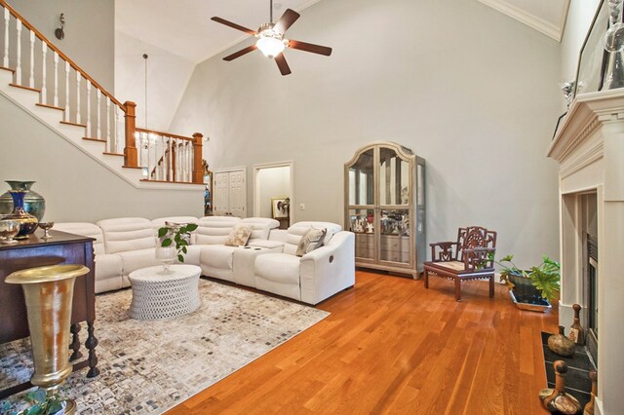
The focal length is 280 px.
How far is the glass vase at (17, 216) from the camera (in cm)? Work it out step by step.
Edges: (19, 190), (19, 239)
Actual size ≈ 33.1 cm
Size in pixels = 239 - 190 = 49 px
Depth = focal length × actual size / size in pixels = 280 × 33.1 / 49 = 189.1 cm
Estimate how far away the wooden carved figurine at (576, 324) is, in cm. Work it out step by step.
Edges: (576, 303), (576, 344)
Actual size ≈ 31.8 cm
Size in pixels = 344 - 303 = 41 px
Depth = focal length × actual size / size in pixels = 280 × 31.8 / 41 = 217.2 cm
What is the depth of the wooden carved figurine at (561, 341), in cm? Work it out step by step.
Edges: (553, 333), (569, 357)
Actual size ≈ 20.6 cm
Size in pixels = √((569 - 553)² + (357 - 333)²) = 29 px
Depth = focal length × actual size / size in pixels = 280 × 20.6 / 29 = 198.9 cm
